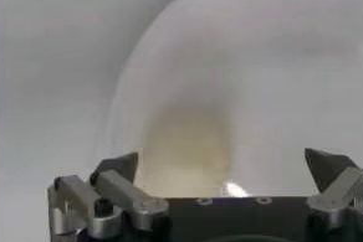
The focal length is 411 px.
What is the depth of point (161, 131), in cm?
36.2
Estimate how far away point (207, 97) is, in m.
0.368
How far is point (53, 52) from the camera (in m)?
0.357
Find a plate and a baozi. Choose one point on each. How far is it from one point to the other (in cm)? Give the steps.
Plate: pixel (327, 65), depth ~ 38.0 cm
Baozi: pixel (185, 147), depth ~ 36.7 cm
Gap in the image plane ~ 15.0 cm
Depth gap = 38.0 - 36.7 = 1.3 cm
Straight-line distance = sqrt(gap in the image plane**2 + depth gap**2) = sqrt(15.0**2 + 1.3**2) = 15.1 cm
